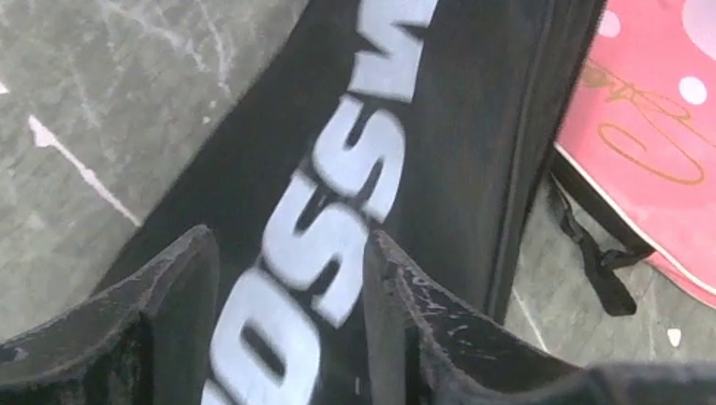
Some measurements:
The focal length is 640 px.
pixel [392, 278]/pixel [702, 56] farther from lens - pixel [702, 56]
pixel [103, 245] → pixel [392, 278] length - 269 millimeters
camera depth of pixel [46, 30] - 355 millimeters
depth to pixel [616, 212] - 375 millimeters
